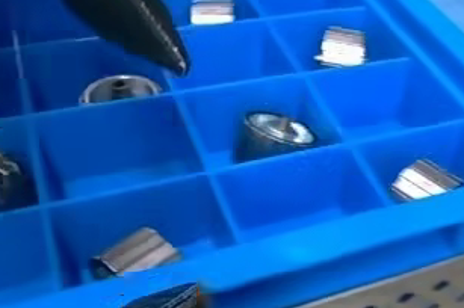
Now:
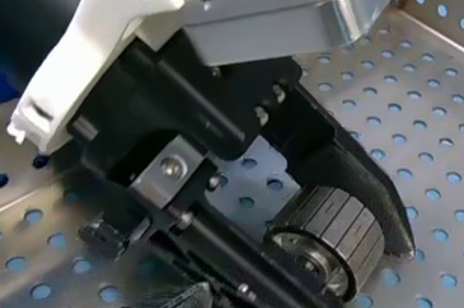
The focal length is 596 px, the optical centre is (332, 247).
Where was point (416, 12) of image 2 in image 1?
out of view
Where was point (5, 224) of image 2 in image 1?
out of view
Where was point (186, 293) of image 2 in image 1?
on the gripper
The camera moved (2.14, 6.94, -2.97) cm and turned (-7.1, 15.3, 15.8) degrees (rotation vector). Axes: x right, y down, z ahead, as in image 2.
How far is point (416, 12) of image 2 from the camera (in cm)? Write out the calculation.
Same point in image 1: out of view, so can't triangulate
Estimated depth ~ 31.5 cm
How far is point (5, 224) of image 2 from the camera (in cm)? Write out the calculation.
Same point in image 1: out of view, so can't triangulate
Estimated depth ~ 19.8 cm
